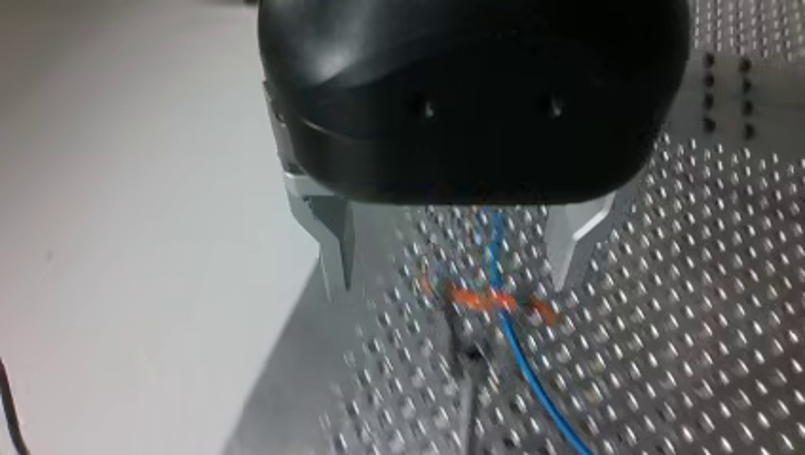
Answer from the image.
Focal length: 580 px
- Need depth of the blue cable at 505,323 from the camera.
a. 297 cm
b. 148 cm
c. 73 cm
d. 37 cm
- d.
